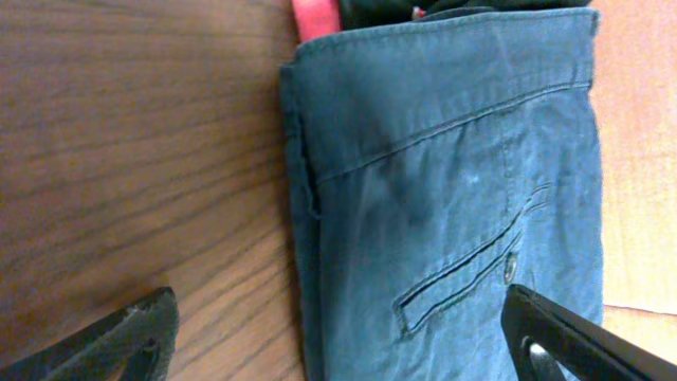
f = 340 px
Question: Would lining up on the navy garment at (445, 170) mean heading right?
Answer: yep

